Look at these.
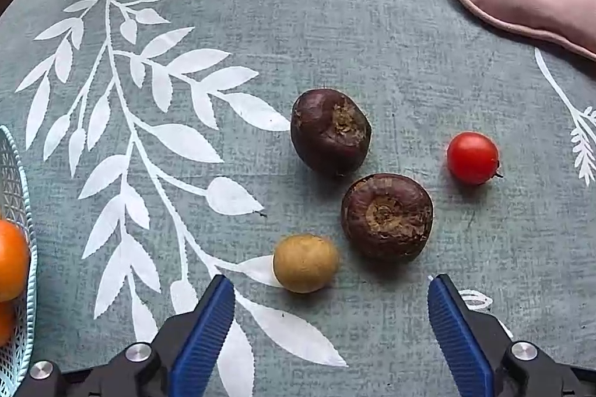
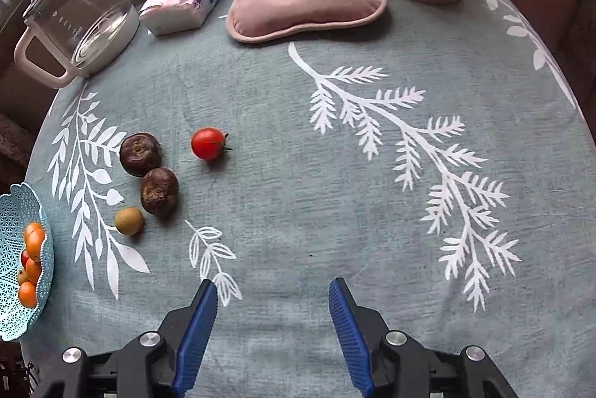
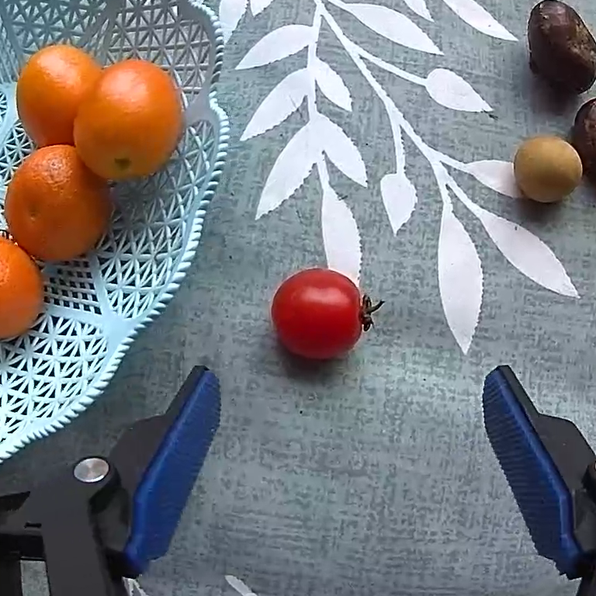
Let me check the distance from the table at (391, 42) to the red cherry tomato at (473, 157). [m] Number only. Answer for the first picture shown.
0.094
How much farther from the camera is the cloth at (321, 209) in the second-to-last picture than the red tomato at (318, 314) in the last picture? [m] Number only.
0.048
